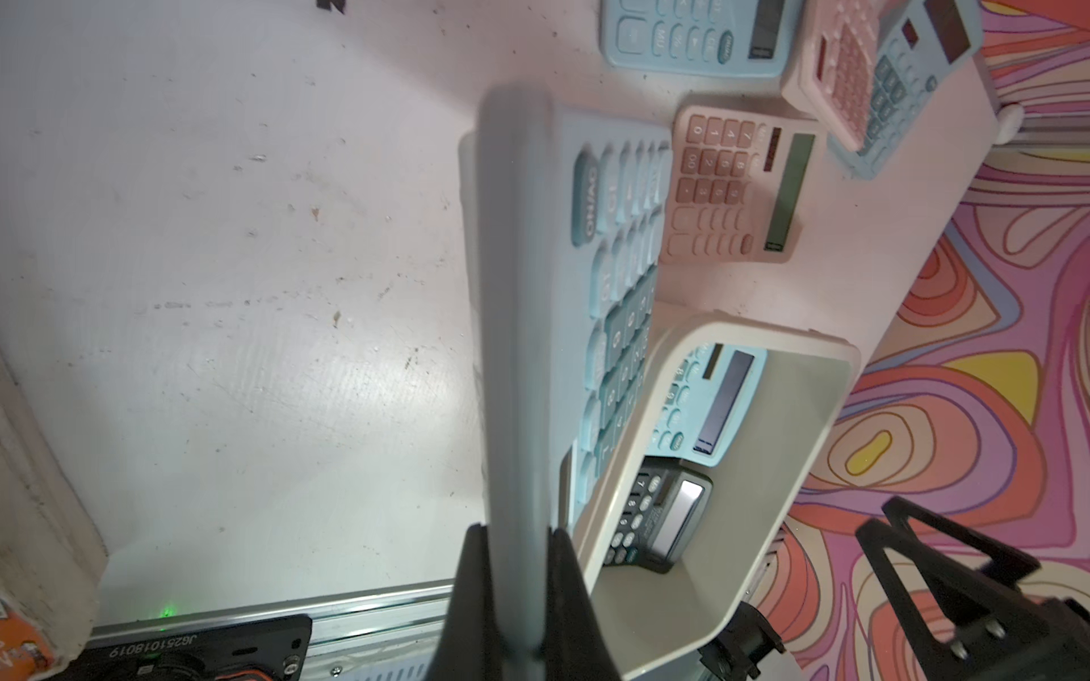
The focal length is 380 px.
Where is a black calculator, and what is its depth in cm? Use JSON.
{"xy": [671, 490], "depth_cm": 38.1}
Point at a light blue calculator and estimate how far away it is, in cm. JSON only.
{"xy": [933, 34], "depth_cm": 36.7}
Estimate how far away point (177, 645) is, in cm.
27.7
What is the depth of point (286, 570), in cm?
30.1
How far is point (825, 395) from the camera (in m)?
0.335
